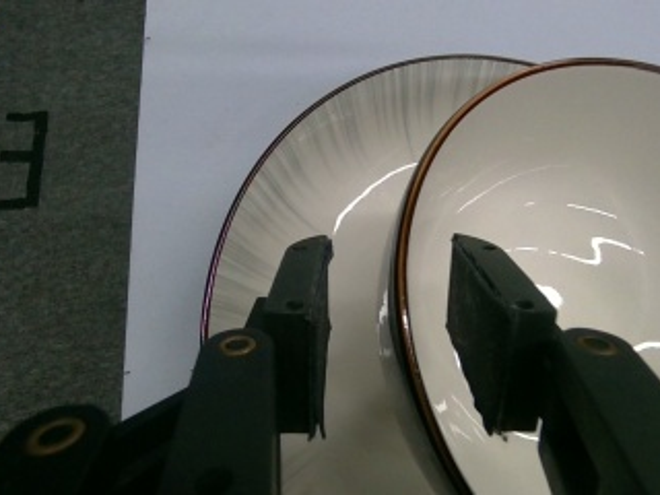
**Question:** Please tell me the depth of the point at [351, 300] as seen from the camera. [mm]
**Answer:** I'd estimate 145 millimeters.

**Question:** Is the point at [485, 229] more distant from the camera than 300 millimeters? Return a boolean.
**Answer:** false

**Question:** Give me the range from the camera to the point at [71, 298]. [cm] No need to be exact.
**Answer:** It's 76 centimeters away.

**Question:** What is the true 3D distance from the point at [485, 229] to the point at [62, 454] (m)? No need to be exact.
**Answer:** Straight line: 0.13 meters.

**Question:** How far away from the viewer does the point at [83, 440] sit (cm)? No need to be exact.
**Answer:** Maybe 5 centimeters.

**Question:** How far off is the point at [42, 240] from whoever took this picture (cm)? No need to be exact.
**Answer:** Somewhere near 79 centimeters.

